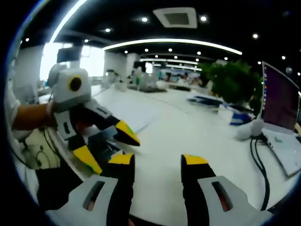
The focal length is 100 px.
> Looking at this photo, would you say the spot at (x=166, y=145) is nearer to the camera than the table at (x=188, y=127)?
yes
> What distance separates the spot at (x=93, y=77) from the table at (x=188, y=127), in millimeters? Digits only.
5036
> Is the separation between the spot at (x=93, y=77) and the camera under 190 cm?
no
